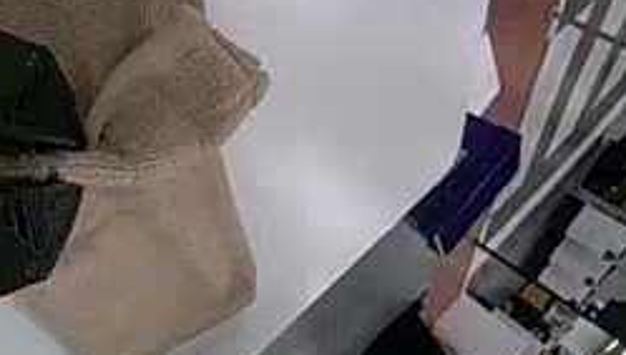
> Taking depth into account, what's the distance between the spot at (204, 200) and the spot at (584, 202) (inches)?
345.1 inches.
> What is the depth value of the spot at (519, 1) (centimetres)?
309.1 centimetres.
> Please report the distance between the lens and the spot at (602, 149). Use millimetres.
8191 millimetres.
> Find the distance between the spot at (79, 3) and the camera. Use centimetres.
25.9 centimetres.
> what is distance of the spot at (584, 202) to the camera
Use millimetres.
8205 millimetres.
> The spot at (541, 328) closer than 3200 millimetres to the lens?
No.
